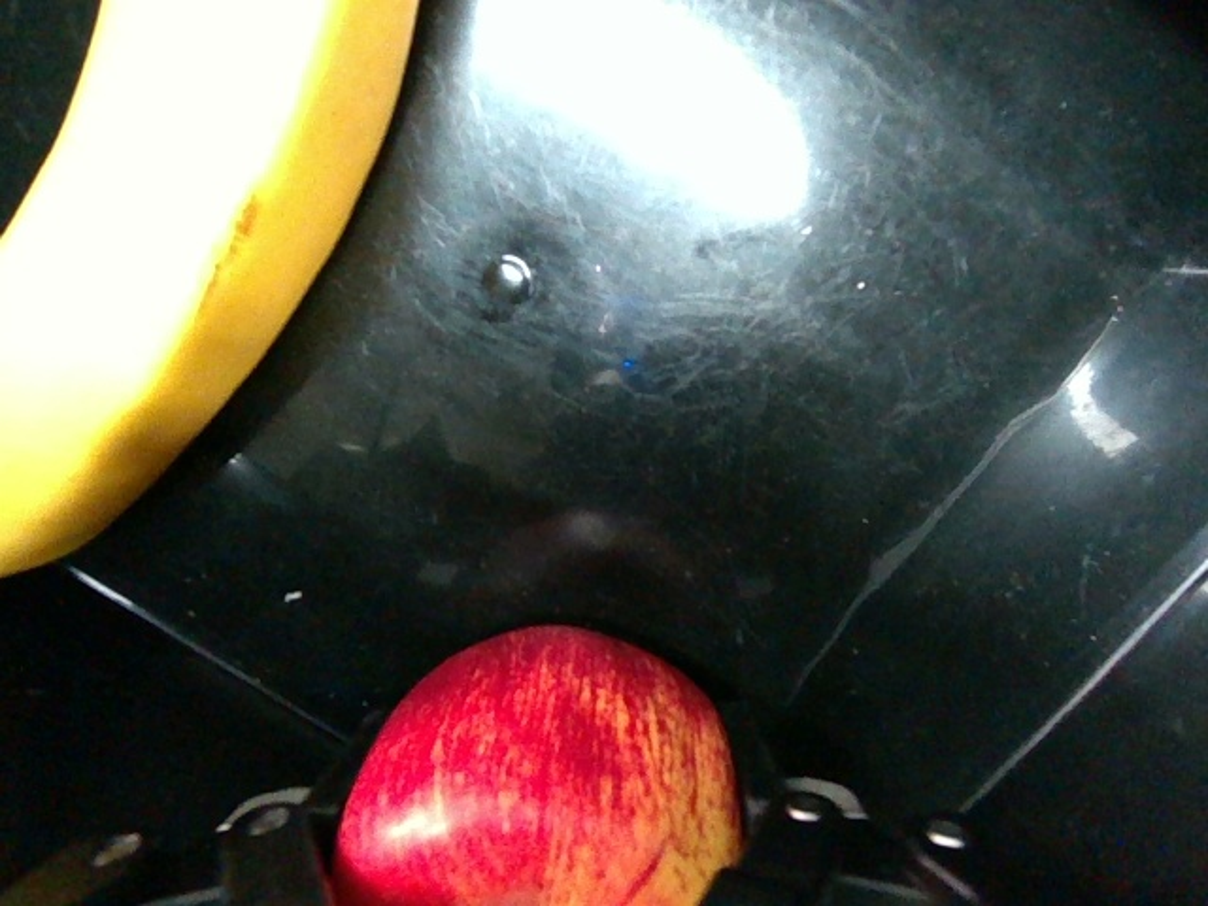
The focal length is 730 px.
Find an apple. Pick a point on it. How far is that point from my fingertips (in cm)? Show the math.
Where the fingertips would meet: at (563, 737), depth ≈ 16.4 cm
Apple: at (538, 763), depth ≈ 11.0 cm
Forward = object depth - fingertip depth = 11.0 - 16.4 = -5.4 cm
Right of the fingertips ≈ 0.0 cm
Down from the fingertips ≈ -1.7 cm
Straight-line distance = sqrt(forward^2 + right^2 + down^2) = sqrt((-5.4)^2 + 0.0^2 + (-1.7)^2) = 5.7 cm
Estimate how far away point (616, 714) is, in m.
0.120
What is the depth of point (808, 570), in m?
0.151
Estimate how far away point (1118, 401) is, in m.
0.137
